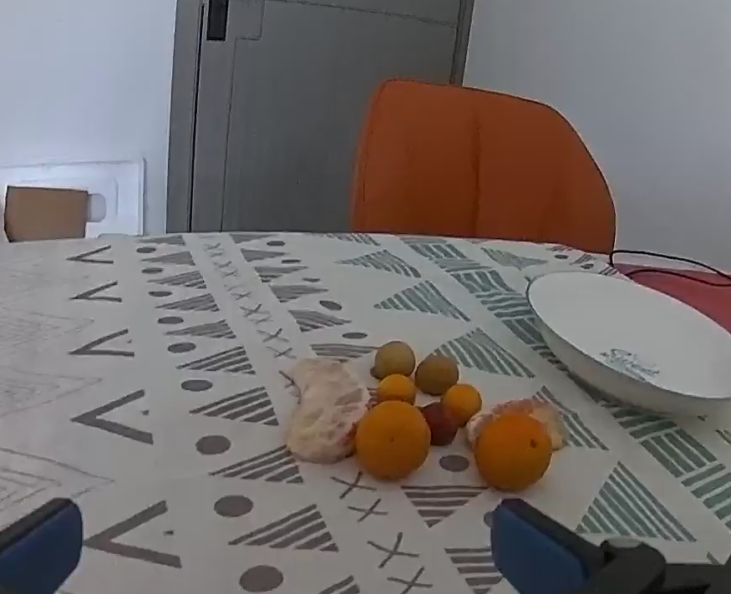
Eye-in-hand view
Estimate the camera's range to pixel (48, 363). 0.352 meters
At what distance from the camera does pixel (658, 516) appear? 0.311 meters
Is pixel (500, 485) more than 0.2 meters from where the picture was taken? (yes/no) yes
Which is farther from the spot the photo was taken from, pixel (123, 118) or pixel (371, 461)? pixel (123, 118)
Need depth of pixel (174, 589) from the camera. 0.223 meters
